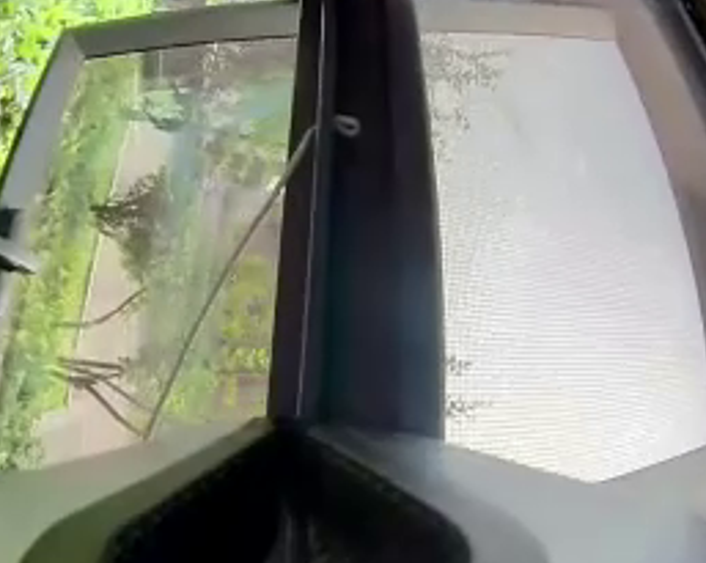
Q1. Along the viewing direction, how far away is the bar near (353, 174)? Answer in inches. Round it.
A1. 5

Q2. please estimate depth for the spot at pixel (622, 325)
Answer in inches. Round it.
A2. 15

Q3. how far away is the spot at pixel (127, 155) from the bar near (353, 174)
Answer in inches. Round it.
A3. 16

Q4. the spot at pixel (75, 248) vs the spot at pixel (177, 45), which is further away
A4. spot at pixel (177, 45)

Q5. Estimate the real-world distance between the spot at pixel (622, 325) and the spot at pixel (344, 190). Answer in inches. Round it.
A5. 14

